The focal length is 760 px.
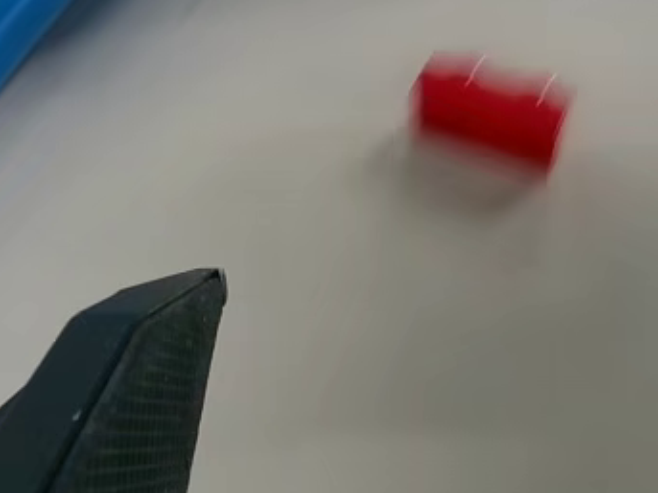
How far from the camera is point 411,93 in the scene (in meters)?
0.177

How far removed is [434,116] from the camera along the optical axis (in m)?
0.168

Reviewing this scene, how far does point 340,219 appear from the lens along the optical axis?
163 millimetres

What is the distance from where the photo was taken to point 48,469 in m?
0.061

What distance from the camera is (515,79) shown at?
171 millimetres

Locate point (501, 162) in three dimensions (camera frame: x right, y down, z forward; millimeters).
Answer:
(38, -19, 165)

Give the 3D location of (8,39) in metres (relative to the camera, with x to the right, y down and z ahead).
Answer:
(-0.072, -0.047, 0.180)

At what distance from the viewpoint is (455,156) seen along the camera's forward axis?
168mm

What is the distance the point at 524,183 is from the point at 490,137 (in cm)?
1.3

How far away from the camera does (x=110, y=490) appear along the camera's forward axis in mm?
67

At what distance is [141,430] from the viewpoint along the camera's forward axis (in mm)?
73

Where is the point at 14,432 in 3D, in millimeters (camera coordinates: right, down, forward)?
(-25, 15, 64)

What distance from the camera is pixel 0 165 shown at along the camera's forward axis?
19.6cm
